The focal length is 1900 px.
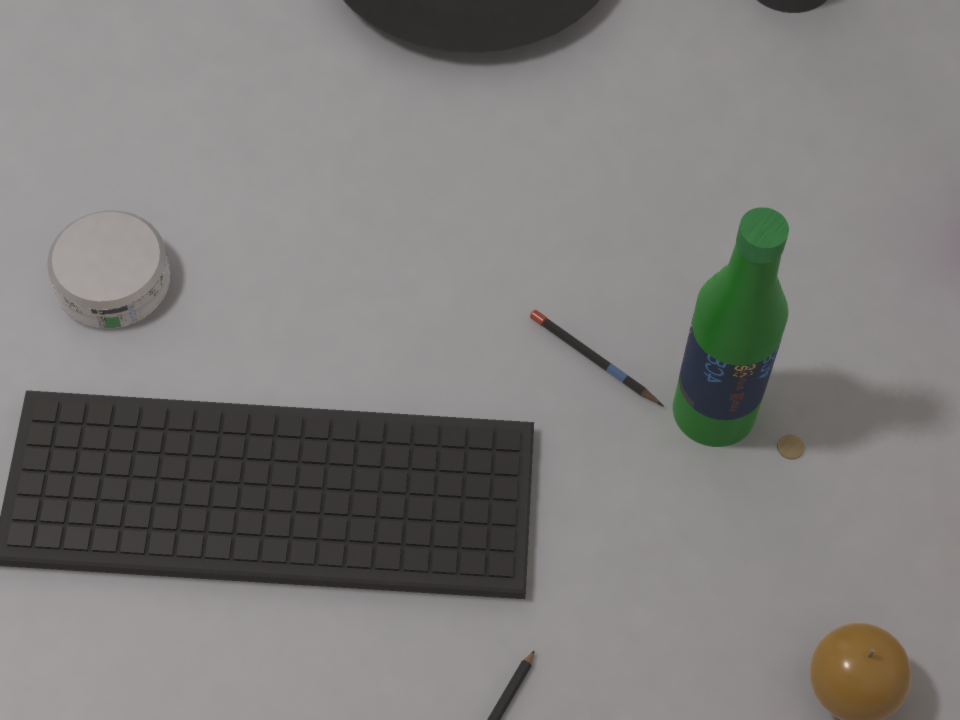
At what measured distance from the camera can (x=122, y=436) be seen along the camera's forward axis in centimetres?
131.1

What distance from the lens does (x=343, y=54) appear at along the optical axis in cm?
150.7

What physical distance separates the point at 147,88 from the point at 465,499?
0.439 metres

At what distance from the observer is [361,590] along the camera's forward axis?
127.6 cm

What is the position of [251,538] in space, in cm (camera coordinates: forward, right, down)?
(127.5, -15.4, 12.0)

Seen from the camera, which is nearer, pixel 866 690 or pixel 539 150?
pixel 866 690

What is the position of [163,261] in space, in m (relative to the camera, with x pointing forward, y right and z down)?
(1.366, -0.228, -0.071)

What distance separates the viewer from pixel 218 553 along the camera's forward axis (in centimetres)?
126.9

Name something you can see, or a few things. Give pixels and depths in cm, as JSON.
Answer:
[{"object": "keyboard", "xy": [269, 494], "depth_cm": 129.5}, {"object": "coin", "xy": [790, 447], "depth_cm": 133.6}]

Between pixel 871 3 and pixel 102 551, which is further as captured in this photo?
pixel 871 3

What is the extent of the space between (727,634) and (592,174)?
15.10 inches

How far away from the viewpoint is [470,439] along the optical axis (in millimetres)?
1317

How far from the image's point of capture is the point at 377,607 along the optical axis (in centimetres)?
127.0

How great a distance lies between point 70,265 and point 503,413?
32.8cm

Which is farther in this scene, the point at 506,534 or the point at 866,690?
the point at 506,534

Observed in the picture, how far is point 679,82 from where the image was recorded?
1501 millimetres

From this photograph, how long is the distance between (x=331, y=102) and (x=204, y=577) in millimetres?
411

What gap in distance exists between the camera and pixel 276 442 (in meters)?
1.315
